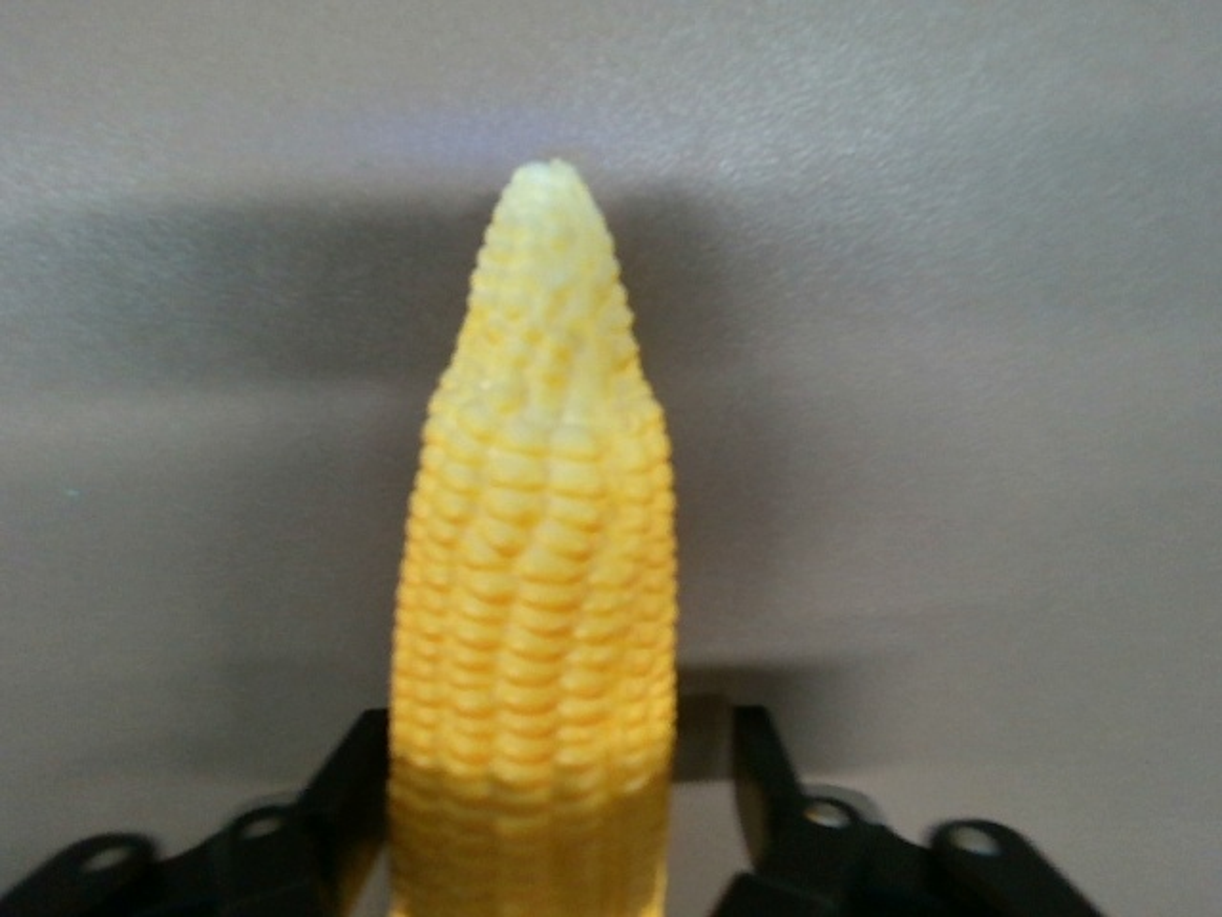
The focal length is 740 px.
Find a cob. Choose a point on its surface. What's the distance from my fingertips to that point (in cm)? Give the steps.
Where the fingertips would meet: at (567, 730), depth ≈ 16.4 cm
Cob: at (537, 572), depth ≈ 10.2 cm
Ahead = object depth − fingertip depth = 10.2 − 16.4 = -6.2 cm
Right of the fingertips ≈ 0.0 cm
Down from the fingertips ≈ -4.4 cm
Straight-line distance = √(ahead² + right² + down²) = √((-6.2)² + 0.0² + (-4.4)²) = 7.6 cm
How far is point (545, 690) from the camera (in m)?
0.106
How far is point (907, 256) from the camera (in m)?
0.123
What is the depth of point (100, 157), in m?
0.119
